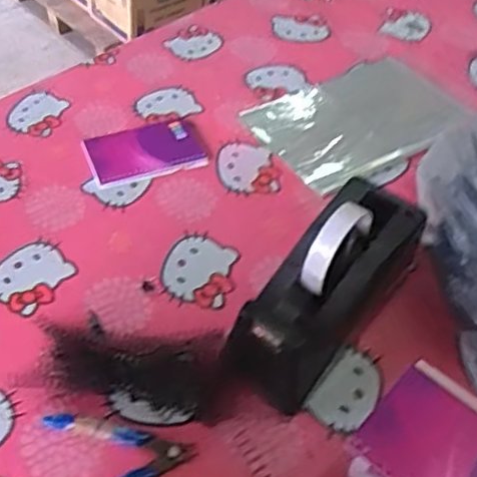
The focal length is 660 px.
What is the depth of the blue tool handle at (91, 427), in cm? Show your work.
Edge pixels: (42, 417), (150, 441)
True size ≈ 8.9 cm
Apparent size = √((150 − 42)² + (441 − 417)²) = 111 px
Distance = focal length × true size ÷ apparent size = 660 × 8.9 ÷ 111 = 52.9 cm
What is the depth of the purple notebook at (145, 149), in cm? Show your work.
Edge pixels: (89, 167), (201, 139)
True size ≈ 13.6 cm
Apparent size = √((201 − 89)² + (167 − 139)²) = 115 px
Distance = focal length × true size ÷ apparent size = 660 × 13.6 ÷ 115 = 78.1 cm
